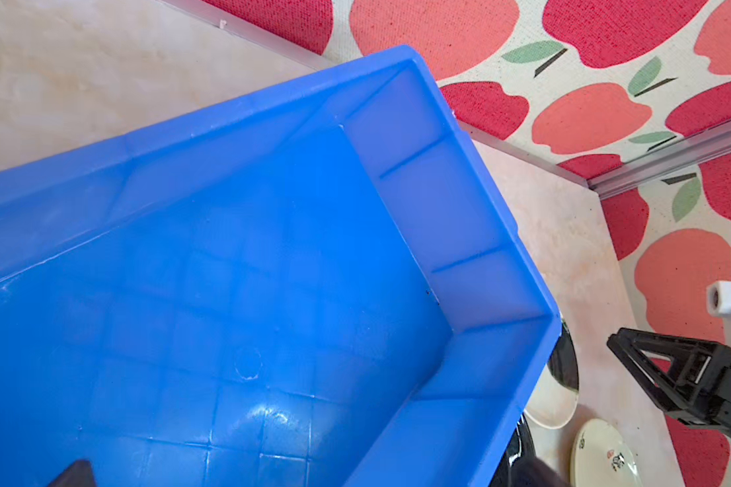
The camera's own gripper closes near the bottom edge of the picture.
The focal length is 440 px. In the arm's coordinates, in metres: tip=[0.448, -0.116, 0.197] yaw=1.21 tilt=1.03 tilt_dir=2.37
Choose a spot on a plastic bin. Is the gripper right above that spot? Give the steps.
Plastic bin: at (239, 304)
Spot straight below the gripper: (112, 465)
Error right in the image ≈ 0.065 m
Error up in the image ≈ 0.088 m
Image right, in the arm's axes = (cos(yaw), sin(yaw)) = (cos(1.21), sin(1.21)) = (0.353, 0.936)
Image up, in the arm's axes = (-sin(yaw), cos(yaw)) = (-0.936, 0.353)
Move = error right * image right + error up * image up = 0.065 * (0.353, 0.936) + 0.088 * (-0.936, 0.353) = (-0.059, 0.092) m
New position = tip + move = (0.448, -0.116) + (-0.059, 0.092) = (0.389, -0.024) m
Length of the move = sqrt((-0.059)^2 + 0.092^2) = 0.109 m
Lined up (within 0.02 m)? 0.109 >= 0.02, so no
